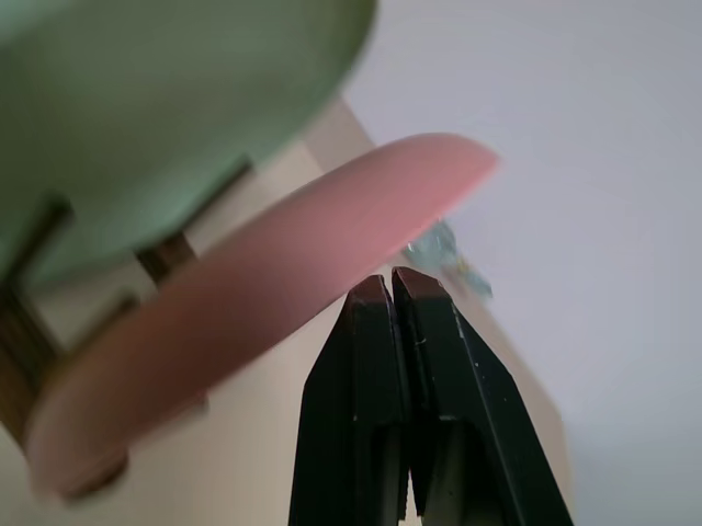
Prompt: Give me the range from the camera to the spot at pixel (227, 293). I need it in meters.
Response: 0.082 m.

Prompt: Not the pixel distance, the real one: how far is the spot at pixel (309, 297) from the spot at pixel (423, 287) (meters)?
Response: 0.021 m.

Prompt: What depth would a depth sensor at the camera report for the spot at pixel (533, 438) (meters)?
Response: 0.059 m.

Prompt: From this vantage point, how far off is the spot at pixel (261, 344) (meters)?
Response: 0.078 m.

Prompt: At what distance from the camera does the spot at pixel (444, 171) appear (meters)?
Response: 0.093 m.

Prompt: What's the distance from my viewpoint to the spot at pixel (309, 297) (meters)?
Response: 0.079 m.

